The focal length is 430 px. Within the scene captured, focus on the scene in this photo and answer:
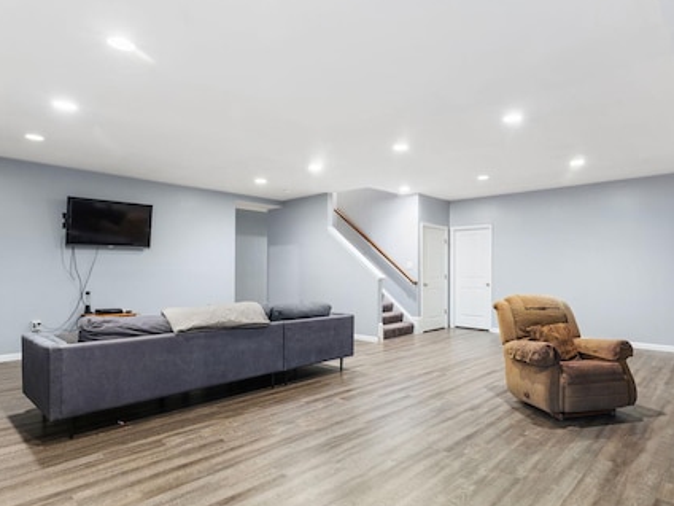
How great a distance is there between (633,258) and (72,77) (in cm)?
695

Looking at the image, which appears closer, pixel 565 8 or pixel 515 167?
pixel 565 8

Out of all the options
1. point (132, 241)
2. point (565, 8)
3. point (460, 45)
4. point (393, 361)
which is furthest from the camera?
point (132, 241)

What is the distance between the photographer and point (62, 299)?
6.08 metres

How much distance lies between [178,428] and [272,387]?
1.21m

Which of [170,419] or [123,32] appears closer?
[123,32]

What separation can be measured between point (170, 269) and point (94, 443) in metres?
4.36

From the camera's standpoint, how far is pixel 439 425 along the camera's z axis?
314 cm

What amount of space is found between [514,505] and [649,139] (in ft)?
13.0

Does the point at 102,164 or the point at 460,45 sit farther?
the point at 102,164

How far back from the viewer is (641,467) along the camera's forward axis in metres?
2.39

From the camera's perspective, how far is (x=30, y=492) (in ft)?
7.71

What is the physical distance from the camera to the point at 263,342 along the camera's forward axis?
408cm

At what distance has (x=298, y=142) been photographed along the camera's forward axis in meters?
4.73

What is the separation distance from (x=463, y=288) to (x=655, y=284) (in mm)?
3174

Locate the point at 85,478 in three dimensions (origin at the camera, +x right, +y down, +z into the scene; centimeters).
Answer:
(-139, 125, 249)

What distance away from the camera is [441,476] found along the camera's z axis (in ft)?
7.78

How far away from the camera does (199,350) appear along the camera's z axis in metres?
3.66

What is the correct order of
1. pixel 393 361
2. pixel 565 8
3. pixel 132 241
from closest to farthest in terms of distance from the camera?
pixel 565 8
pixel 393 361
pixel 132 241

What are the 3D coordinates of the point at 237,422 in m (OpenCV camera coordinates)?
(-0.74, 1.29, 3.31)

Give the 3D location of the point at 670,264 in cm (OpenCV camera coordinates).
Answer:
(470, 17, 567)

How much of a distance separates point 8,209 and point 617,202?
8317 mm

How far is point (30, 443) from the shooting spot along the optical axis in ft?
9.88
